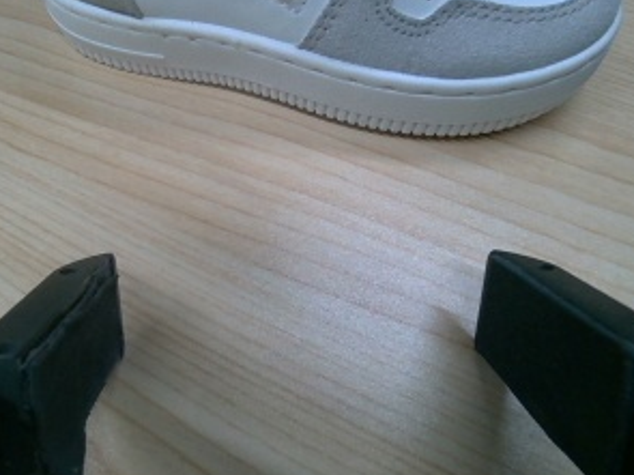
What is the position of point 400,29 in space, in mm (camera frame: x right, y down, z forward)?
(20, -50, 116)

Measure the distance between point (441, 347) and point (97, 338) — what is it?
7.4 cm

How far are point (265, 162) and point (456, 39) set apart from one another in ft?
0.18

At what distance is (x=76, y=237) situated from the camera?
11.2 cm

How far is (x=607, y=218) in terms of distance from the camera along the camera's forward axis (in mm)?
134

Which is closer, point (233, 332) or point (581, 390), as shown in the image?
point (581, 390)

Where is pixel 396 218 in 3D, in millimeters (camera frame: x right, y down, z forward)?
(20, -5, 126)

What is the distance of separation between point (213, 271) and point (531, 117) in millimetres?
98

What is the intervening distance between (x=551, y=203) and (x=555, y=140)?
0.077 ft

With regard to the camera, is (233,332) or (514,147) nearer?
(233,332)

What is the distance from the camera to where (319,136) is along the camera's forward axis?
13.7 centimetres

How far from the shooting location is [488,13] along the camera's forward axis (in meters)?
0.12

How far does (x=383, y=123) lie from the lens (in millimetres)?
134

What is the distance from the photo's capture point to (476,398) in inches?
4.11

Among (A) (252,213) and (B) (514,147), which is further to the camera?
(B) (514,147)

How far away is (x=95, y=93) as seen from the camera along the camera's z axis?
0.450 ft

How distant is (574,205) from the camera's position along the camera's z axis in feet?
0.44

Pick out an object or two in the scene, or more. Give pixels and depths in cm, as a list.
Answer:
- matching shoe (344,39): 11.9 cm
